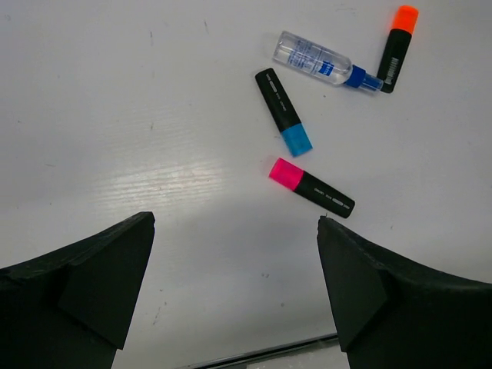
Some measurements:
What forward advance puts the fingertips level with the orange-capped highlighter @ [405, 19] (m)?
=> About 0.303 meters
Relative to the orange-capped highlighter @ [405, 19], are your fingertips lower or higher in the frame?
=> Lower
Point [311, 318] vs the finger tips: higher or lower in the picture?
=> Lower
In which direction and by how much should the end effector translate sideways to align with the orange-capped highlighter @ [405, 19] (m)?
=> Right by 0.195 meters
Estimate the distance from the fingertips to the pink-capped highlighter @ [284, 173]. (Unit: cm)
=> About 19.6 centimeters
